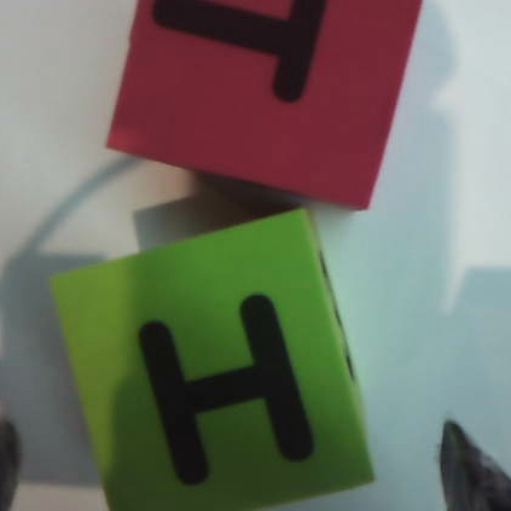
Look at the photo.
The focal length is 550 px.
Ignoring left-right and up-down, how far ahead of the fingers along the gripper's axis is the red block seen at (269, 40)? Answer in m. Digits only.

0.041

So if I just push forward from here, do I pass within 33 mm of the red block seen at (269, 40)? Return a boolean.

false

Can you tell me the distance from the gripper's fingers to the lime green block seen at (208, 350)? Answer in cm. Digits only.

1.5

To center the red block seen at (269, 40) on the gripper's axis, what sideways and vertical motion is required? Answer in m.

0.006 right and 0.057 up

